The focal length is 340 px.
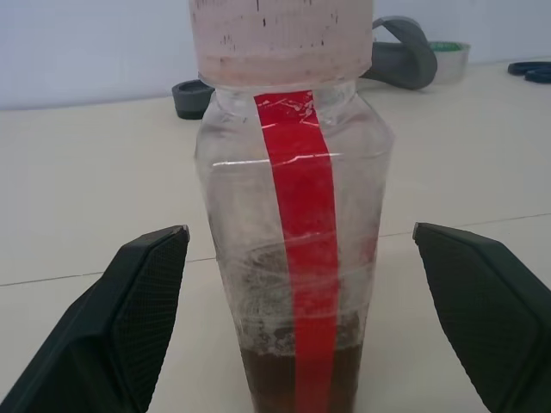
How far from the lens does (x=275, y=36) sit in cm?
6.1

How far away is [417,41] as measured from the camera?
42.4cm

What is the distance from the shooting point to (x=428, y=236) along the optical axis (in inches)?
3.59

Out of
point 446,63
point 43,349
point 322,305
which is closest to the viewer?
point 43,349

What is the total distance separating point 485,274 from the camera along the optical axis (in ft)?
0.225

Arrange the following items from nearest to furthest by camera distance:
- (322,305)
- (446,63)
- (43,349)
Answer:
(43,349)
(322,305)
(446,63)

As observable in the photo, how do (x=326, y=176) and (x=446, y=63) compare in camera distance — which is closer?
(x=326, y=176)

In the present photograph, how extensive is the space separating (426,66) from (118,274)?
1.571 feet

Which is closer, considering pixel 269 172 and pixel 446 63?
pixel 269 172

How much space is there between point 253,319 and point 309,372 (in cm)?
2.5

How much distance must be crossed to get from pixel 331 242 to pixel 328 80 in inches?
1.49

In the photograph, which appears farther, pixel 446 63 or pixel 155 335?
pixel 446 63

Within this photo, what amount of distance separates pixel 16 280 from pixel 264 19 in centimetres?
24.9

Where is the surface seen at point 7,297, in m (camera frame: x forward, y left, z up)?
(0.210, 0.169, -0.055)

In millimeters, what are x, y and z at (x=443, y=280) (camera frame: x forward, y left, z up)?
(85, -43, -18)

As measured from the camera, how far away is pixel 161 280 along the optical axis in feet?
0.253

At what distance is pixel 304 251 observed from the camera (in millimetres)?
82

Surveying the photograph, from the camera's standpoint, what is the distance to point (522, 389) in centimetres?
6.1

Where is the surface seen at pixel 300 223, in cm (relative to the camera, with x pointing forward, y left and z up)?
(7.8, -0.6, -0.3)

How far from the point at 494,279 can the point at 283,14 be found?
6.4 centimetres

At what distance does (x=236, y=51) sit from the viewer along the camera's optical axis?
0.209 ft

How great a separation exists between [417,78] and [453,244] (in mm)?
446

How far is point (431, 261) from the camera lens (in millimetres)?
90
